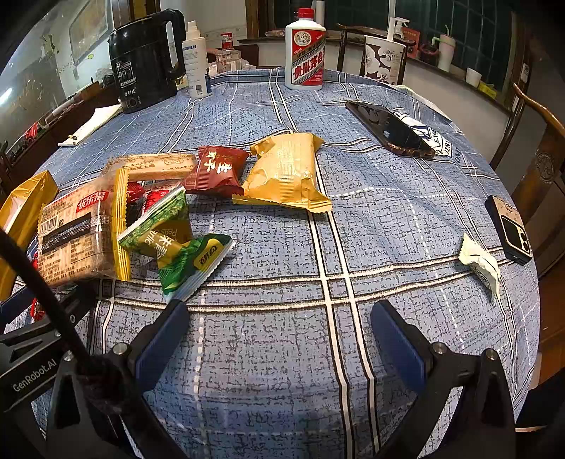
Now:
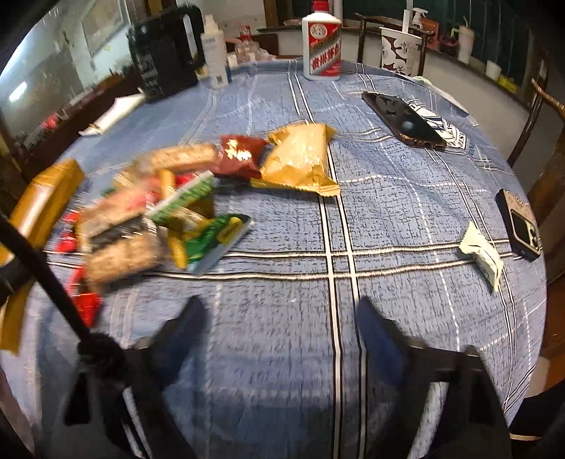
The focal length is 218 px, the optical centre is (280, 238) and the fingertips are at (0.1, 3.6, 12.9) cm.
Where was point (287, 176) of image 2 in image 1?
[273, 190]
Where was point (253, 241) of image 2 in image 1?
[238, 267]
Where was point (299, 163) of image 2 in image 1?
[286, 176]
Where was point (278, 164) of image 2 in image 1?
[263, 177]
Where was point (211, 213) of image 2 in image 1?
[188, 235]
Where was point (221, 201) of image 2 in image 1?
[200, 220]
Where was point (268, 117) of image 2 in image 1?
[249, 127]
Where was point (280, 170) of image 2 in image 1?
[265, 185]
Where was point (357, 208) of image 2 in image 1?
[350, 224]
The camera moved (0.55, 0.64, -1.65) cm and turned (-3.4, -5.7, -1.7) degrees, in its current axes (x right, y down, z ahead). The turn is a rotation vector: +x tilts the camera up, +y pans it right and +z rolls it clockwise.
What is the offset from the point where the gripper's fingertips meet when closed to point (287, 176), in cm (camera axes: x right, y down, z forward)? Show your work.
Same point in image 1: (273, 190)
Lens distortion: small
With the camera's turn undone = (273, 190) rotated by (3.4, 5.7, 1.7) degrees = (296, 176)
Disparity in x = 296 − 287 = 9 px, too small to triangulate
Depth ≈ 15.6 cm
Right of the camera ≈ 0.5 cm
Down from the camera ≈ -4.6 cm
From the fingertips = (right, down, depth) − fingertips = (0.5, -4.6, 15.6) − (0.1, 3.6, 12.9) = (0.4, -8.2, 2.7) cm
If I closed now, would that point be between the fingertips? no
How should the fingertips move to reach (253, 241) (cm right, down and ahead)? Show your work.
Same point in image 1: (238, 267)
Lens distortion: small
With the camera's turn undone = (238, 267) rotated by (3.4, 5.7, 1.7) degrees = (260, 253)
Disparity in y = 253 − 241 = 12 px
Pixels from centre = 253 − 238 = 15 px
Depth = (focal length × move down − pixels from centre × move ahead) ÷ disparity = (218 × 0.64 − 15 × (-1.65)) ÷ 12 = (139.52 − (-24.75)) ÷ 12 = 164.27 ÷ 12 = 13.7 cm
Right of the camera = (x − centre x) × depth ÷ focal length = (253 − 280) × 13.7 ÷ 218 = -1.7 cm
Down from the camera = (y − centre y) × depth ÷ focal length = (241 − 238) × 13.7 ÷ 218 = 0.2 cm
From the fingertips = (right, down, depth) − fingertips = (-1.7, 0.2, 13.7) − (0.1, 3.6, 12.9) = (-1.8, -3.4, 0.8) cm
If I closed now, would that point be between the fingertips? no
